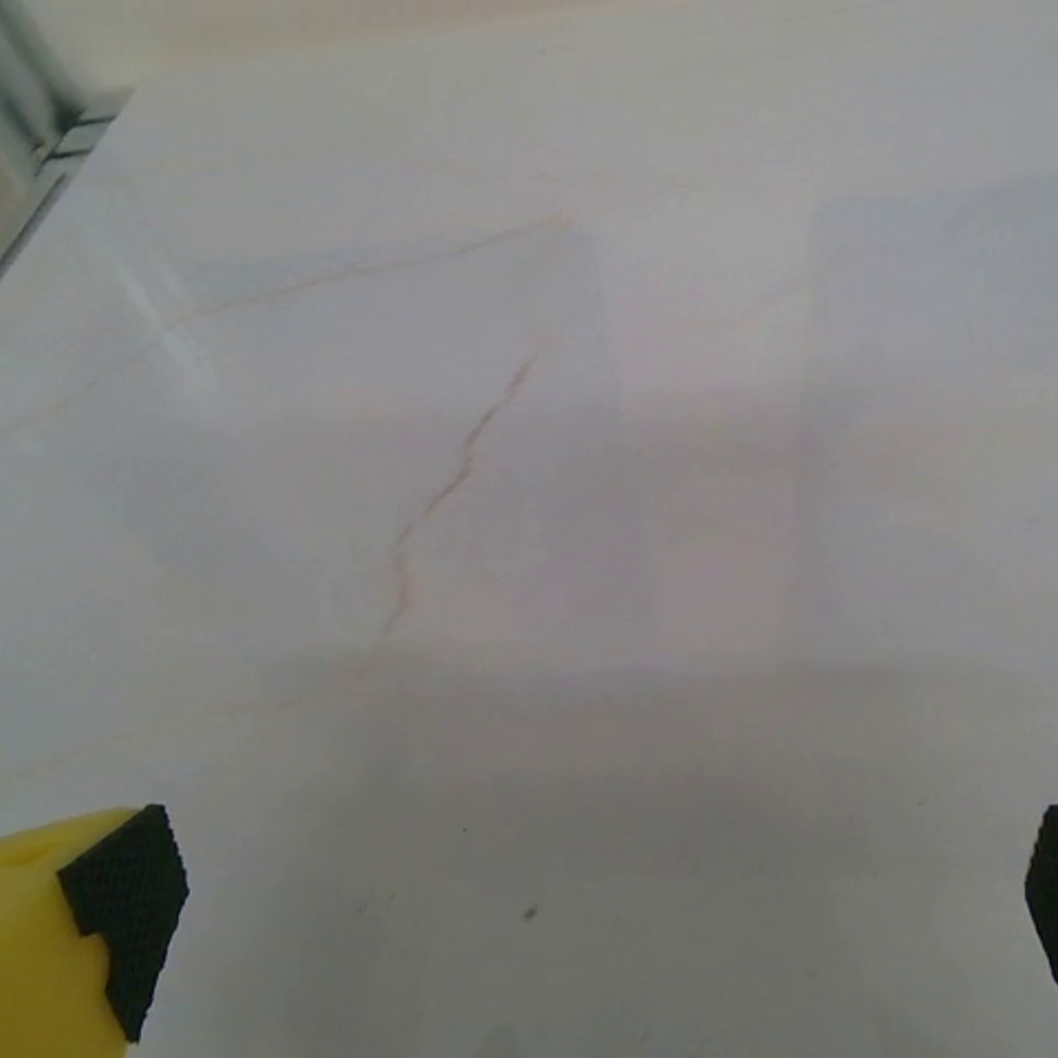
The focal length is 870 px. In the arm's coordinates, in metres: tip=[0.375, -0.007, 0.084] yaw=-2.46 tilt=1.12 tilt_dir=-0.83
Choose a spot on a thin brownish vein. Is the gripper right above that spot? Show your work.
Thin brownish vein: pixel (457, 479)
Going straight down, the gripper lands at: (650, 980)
Gap right in the picture ≈ -0.043 m
Gap up in the picture ≈ 0.116 m
Picture right, in the arm's axes = (cos(yaw), sin(yaw)) = (cos(-2.46), sin(-2.46)) = (-0.777, -0.630)
Picture up, in the arm's axes = (-sin(yaw), cos(yaw)) = (0.630, -0.777)
Move = gap right × picture right + gap up × picture up = -0.043 × (-0.777, -0.630) + 0.116 × (0.630, -0.777) = (0.106, -0.063) m
New position = tip + move = (0.375, -0.007) + (0.106, -0.063) = (0.481, -0.070) m
Length of the move = √(0.106² + (-0.063)²) = 0.123 m
Lined up (within 0.02 m)? 0.123 ≥ 0.02, so no
